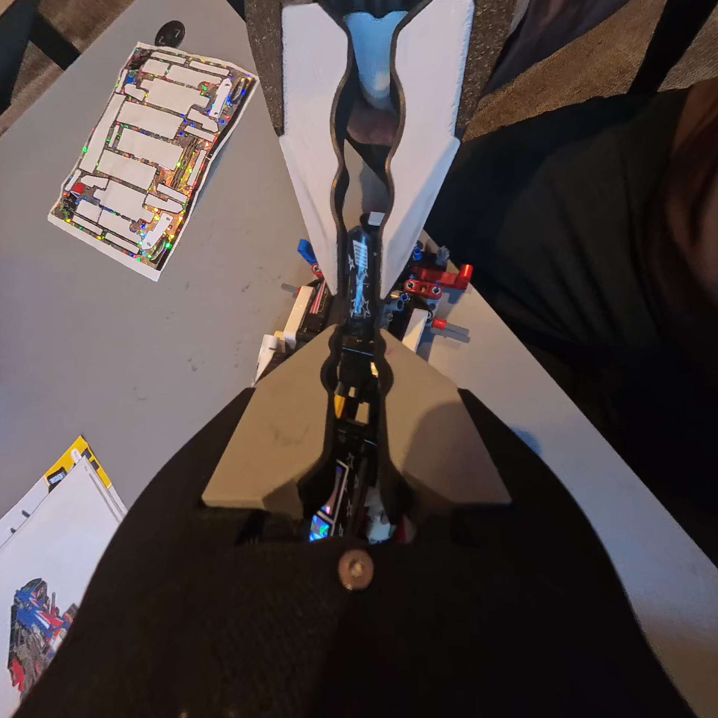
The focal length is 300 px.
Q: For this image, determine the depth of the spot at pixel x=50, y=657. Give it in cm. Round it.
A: 24 cm.
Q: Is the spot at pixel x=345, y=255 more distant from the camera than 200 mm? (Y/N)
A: N.
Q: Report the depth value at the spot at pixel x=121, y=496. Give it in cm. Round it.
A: 25 cm.
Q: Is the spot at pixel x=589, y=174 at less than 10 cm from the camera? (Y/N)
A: N.
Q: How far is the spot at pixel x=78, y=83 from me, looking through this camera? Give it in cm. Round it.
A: 32 cm.
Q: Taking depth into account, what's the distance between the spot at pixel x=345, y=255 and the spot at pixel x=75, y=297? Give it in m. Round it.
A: 0.31 m.
